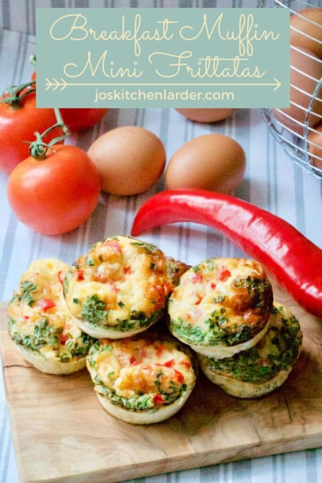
> is the red tomato located at (55,190) closer than 290 mm to the camera
No
> How far does the brown egg located at (207,164) lie from the point of view of this shot in millimetres? Roughly is fine.
That's 691 mm.
> Tell me how far into the scene the spot at pixel (175,362) sits, measured from the camera. (in millimetres) Roughly is fine.
556 mm from the camera.
